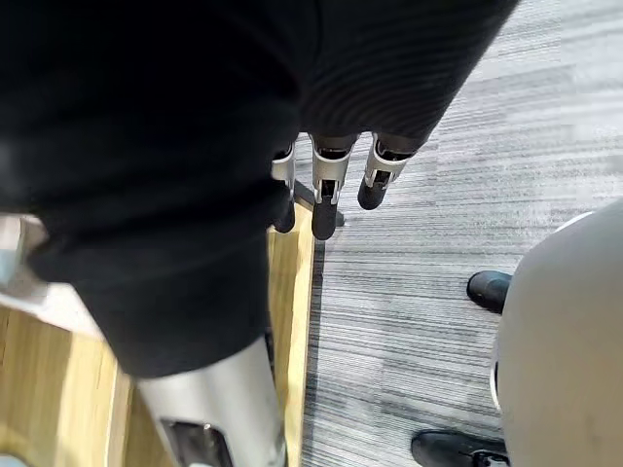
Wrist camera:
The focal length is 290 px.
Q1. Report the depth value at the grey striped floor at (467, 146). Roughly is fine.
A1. 540 millimeters.

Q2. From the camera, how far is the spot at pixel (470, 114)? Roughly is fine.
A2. 545 millimeters.

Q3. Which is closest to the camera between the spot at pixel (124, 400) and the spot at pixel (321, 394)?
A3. The spot at pixel (124, 400).

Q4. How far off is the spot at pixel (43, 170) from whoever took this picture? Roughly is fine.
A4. 39 millimeters.

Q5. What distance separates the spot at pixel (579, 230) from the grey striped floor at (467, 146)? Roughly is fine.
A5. 463 millimeters.

